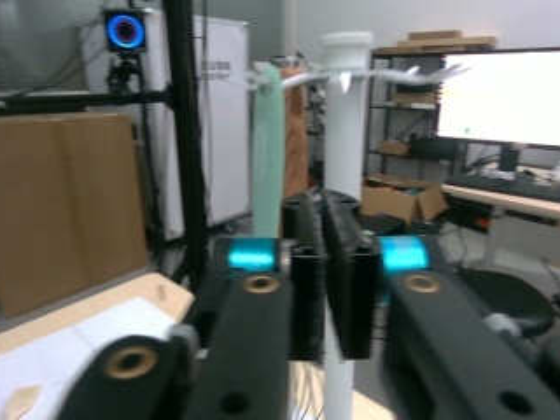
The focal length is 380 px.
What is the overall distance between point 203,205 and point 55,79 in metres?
1.628

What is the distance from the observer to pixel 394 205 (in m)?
2.538

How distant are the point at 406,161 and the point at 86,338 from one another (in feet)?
9.567

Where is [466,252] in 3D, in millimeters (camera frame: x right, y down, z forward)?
(1135, 261, 2315)

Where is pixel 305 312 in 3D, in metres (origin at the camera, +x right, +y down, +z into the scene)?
(0.005, 0.022, 0.081)

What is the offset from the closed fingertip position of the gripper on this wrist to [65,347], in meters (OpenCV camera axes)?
(-0.358, 0.218, 0.503)

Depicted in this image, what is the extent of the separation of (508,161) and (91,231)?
78.76 inches

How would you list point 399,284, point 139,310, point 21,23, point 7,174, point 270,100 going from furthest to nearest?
1. point 21,23
2. point 7,174
3. point 139,310
4. point 270,100
5. point 399,284

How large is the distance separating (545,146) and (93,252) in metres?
2.117

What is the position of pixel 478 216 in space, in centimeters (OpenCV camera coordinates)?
(138.8, 4.3, 265.3)

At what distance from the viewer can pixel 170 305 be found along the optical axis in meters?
0.749

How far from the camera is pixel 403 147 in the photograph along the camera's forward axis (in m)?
2.990

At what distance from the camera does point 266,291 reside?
6.6 cm

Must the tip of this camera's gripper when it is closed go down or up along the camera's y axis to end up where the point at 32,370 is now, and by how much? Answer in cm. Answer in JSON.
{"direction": "down", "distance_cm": 23.4}

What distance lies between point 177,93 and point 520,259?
6.343 ft

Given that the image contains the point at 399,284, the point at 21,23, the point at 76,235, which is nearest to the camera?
the point at 399,284

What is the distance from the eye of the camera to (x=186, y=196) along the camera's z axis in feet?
5.154

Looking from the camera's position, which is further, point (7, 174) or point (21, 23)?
point (21, 23)

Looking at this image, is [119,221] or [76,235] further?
[119,221]

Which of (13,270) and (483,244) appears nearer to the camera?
(13,270)

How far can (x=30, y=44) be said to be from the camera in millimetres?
2317

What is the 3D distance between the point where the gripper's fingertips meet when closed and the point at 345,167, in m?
0.089

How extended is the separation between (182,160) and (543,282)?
1959 millimetres

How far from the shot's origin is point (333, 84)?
17.7 cm

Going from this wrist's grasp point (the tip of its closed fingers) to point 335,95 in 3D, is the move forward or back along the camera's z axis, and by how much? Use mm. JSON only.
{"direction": "forward", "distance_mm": 67}

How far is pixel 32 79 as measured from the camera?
237.0 centimetres

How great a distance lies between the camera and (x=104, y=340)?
2.066ft
